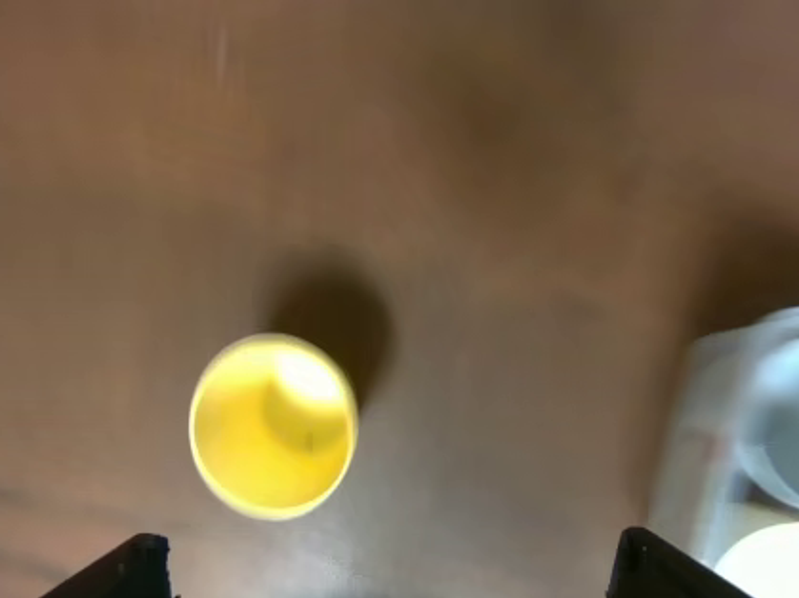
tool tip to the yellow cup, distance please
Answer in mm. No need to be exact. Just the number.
269
